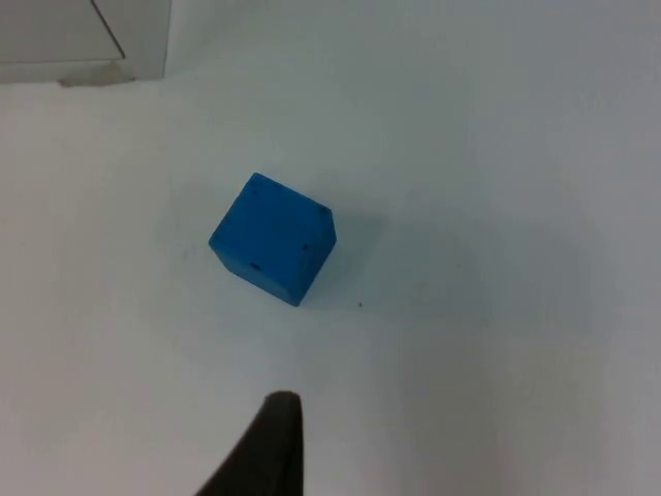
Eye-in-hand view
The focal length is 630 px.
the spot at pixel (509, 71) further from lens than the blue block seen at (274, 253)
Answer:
yes
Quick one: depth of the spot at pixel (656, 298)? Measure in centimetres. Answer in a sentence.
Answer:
From the lens, the spot at pixel (656, 298) is about 35.7 centimetres away.
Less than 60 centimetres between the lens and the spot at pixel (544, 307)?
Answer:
yes
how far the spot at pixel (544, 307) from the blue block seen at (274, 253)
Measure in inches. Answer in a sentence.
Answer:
The Euclidean distance from the spot at pixel (544, 307) to the blue block seen at (274, 253) measures 6.2 inches.
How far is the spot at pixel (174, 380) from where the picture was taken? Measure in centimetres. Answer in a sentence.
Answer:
The spot at pixel (174, 380) sits 36.2 centimetres from the camera.
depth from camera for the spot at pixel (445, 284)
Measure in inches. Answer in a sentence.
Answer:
Measured from the camera, the spot at pixel (445, 284) is 14.5 inches away.
